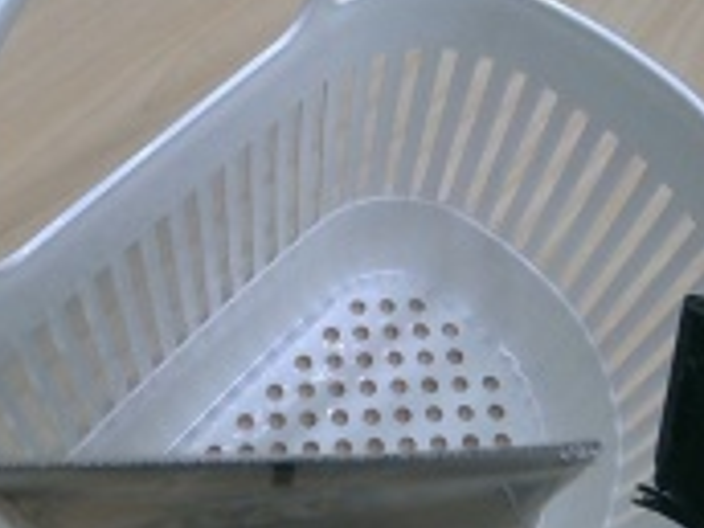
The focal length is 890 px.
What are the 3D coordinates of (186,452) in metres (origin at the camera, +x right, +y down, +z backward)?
(-0.044, 0.049, -0.228)

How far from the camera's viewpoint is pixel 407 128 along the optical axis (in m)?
0.22

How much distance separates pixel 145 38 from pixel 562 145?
0.17 metres

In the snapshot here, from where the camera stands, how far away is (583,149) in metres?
0.20

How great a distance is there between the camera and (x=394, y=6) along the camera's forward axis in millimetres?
190

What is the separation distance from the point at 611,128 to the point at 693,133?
20 mm

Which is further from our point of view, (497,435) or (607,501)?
(497,435)

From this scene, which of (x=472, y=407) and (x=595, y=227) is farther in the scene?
(x=472, y=407)

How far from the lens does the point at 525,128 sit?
21.0 centimetres

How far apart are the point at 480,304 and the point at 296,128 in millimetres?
87

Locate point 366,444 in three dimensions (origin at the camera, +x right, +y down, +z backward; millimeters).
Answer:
(3, 48, -239)

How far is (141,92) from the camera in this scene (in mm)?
299

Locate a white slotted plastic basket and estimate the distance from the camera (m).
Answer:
[513, 178], 0.222 m

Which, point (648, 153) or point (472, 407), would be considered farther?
point (472, 407)

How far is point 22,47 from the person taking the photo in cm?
30.5

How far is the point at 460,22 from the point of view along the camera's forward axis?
0.20m

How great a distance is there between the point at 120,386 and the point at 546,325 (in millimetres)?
111

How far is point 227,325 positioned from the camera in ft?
0.74
